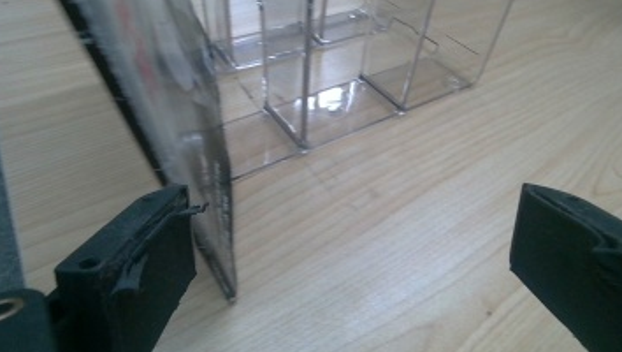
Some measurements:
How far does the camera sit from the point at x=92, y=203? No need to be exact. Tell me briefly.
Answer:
The camera sees the point at x=92, y=203 at a depth of 8 in.
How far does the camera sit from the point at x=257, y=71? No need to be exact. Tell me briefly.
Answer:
The camera sees the point at x=257, y=71 at a depth of 11 in.
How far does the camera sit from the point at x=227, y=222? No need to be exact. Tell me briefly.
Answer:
The camera sees the point at x=227, y=222 at a depth of 7 in.
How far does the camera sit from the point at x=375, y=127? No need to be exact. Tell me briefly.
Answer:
The camera sees the point at x=375, y=127 at a depth of 10 in.
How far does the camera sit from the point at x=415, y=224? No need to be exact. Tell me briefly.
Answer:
The camera sees the point at x=415, y=224 at a depth of 8 in.
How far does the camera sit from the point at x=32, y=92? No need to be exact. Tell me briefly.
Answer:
The camera sees the point at x=32, y=92 at a depth of 10 in.
